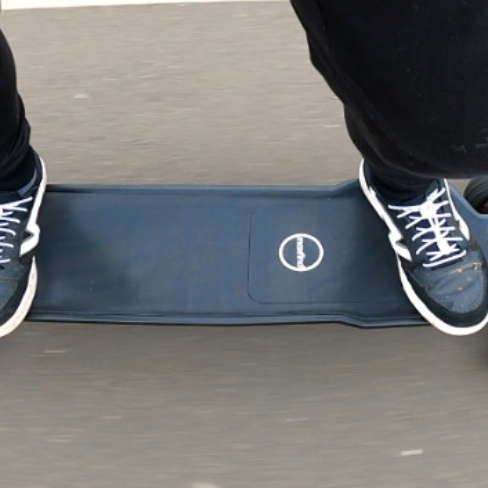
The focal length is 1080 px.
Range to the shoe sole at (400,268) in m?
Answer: 1.37 metres
